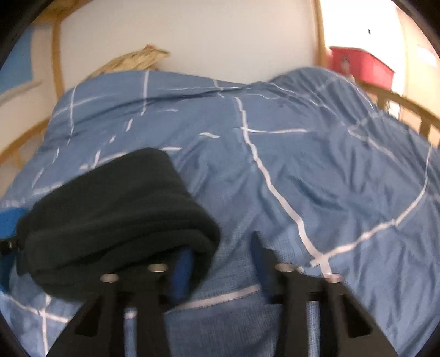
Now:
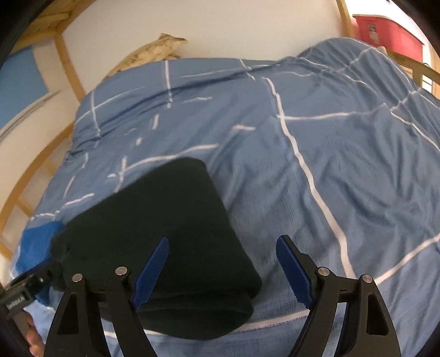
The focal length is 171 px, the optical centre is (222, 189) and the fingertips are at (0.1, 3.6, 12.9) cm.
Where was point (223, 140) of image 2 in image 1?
[190, 144]
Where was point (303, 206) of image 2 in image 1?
[261, 196]
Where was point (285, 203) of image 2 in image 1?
[244, 194]
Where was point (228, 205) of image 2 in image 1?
[193, 194]
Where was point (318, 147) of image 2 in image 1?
[276, 154]
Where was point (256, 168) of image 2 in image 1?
[219, 167]
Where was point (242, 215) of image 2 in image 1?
[206, 202]
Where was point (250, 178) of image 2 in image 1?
[213, 175]
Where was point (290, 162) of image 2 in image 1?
[249, 164]
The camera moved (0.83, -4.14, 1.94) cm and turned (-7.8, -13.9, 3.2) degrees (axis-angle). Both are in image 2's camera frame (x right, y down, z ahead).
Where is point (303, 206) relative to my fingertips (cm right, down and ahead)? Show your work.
Same point in image 1: (261, 196)
Lens distortion: small
With the camera's turn undone = (261, 196) rotated by (7.8, 13.9, -3.2) degrees = (308, 168)
Shift in y = 168 - 206 = -38 px
Pixels from centre = 168 - 189 = -21 px
Depth = (focal length · move down - pixels from centre · move ahead) / shift = (171 · (-4.14) - (-21) · 1.94) / (-38) = (-707.94 - (-40.74)) / (-38) = -667.2 / (-38) = 17.6 cm
Right of the camera ≈ 9.1 cm
Down from the camera ≈ 1.9 cm
Offset = (right, down, depth) - fingertips = (9.1, 1.9, 17.6) - (0.1, 3.6, 12.9) = (9.0, -1.7, 4.7) cm
If I closed now, would that point be between the fingertips? no
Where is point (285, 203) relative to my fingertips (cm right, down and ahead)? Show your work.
Same point in image 1: (244, 194)
Lens distortion: small
With the camera's turn undone = (244, 194) rotated by (7.8, 13.9, -3.2) degrees = (288, 168)
Shift in y = 168 - 203 = -35 px
Pixels from centre = 168 - 189 = -21 px
Depth = (focal length · move down - pixels from centre · move ahead) / shift = (171 · (-4.14) - (-21) · 1.94) / (-35) = (-707.94 - (-40.74)) / (-35) = -667.2 / (-35) = 19.1 cm
Right of the camera ≈ 7.5 cm
Down from the camera ≈ 1.7 cm
Offset = (right, down, depth) - fingertips = (7.5, 1.7, 19.1) - (0.1, 3.6, 12.9) = (7.4, -1.9, 6.2) cm
If I closed now, would that point be between the fingertips? no
